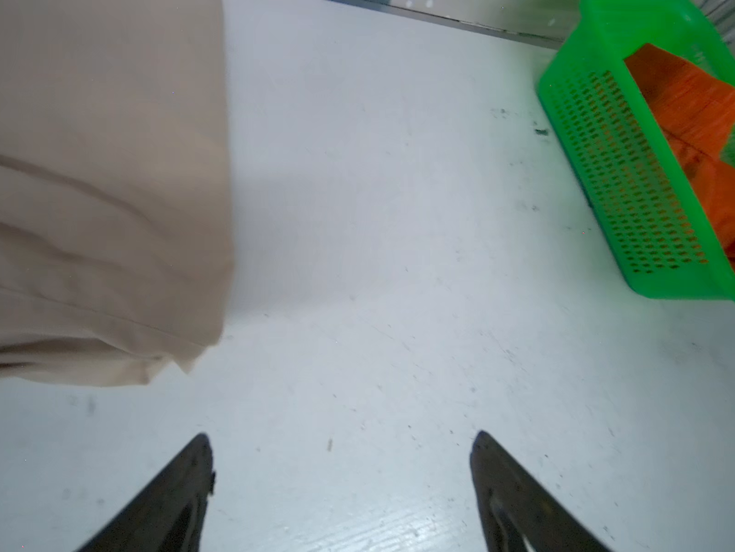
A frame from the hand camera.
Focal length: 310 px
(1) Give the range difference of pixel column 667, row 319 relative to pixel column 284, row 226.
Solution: It's 6.4in farther away.
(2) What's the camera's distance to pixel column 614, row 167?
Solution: About 14.7in from the camera.
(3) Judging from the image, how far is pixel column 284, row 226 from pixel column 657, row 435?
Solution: That's roughly 17.4in.
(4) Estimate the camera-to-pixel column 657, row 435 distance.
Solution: The camera is 14.4in from pixel column 657, row 435.
